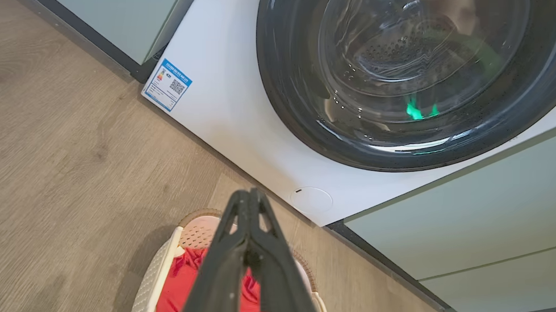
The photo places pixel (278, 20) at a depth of 17 inches.
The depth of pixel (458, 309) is 44 inches.
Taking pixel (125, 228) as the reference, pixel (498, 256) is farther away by 15 inches.
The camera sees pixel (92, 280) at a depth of 16 inches.
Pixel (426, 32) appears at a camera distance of 18 inches.
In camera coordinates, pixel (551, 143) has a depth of 22 inches.
